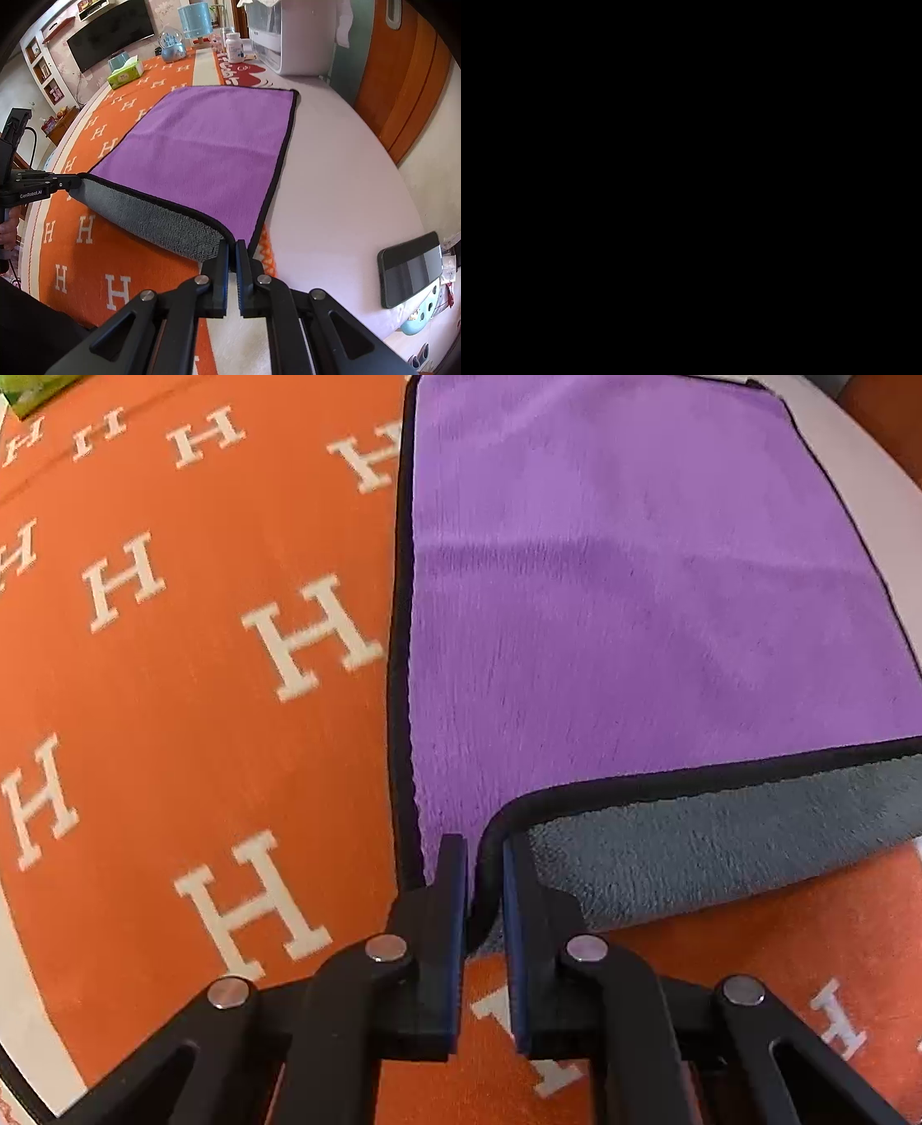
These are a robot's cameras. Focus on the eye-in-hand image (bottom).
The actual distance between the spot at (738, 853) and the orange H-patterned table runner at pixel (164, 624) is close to 23.9 centimeters.
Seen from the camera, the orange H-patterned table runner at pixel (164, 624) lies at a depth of 19.5 centimeters.
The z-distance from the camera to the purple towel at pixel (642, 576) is 20.3 centimeters.
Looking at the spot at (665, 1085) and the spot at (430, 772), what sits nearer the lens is the spot at (665, 1085).
